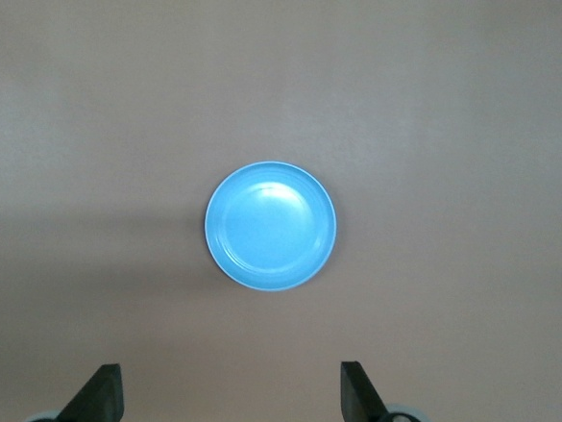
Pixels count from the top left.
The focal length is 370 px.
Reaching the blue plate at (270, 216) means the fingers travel 1.4 inches to the right, 1.4 inches up and 16.6 inches forward.
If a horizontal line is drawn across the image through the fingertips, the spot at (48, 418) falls below it.
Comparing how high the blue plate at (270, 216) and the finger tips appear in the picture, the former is higher.
